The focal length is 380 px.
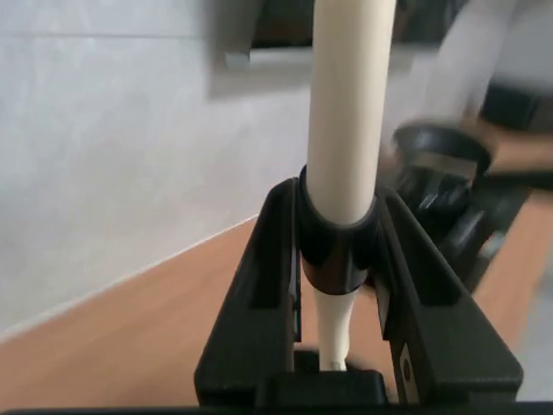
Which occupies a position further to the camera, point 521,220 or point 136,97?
point 521,220

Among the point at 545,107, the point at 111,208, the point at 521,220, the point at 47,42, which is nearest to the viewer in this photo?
the point at 47,42

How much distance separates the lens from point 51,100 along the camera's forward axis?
0.510 metres

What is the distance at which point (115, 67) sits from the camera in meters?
0.556

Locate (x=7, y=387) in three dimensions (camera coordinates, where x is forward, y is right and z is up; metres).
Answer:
(0.484, -0.331, -0.223)

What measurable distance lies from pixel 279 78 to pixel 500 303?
58.5 cm

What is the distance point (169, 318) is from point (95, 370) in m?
0.123

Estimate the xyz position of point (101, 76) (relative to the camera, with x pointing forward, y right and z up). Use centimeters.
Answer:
(54.7, -24.3, 18.3)

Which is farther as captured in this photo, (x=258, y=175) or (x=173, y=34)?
(x=258, y=175)

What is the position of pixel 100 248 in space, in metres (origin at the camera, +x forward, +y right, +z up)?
(0.645, -0.289, -0.068)

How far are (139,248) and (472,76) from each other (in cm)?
133.6

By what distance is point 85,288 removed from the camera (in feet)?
2.127

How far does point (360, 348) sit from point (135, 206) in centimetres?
44.2

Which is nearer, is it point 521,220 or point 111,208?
point 111,208

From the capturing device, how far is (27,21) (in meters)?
0.461

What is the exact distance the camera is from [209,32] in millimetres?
630

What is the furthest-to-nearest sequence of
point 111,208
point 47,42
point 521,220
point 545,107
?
point 545,107
point 521,220
point 111,208
point 47,42

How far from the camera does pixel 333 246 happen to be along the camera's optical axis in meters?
0.096

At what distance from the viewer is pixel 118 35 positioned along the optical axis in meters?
0.540

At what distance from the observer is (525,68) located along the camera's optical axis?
1.407m

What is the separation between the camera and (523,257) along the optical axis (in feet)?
2.272

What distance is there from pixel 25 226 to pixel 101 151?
5.71 inches

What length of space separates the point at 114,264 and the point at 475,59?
1347 mm
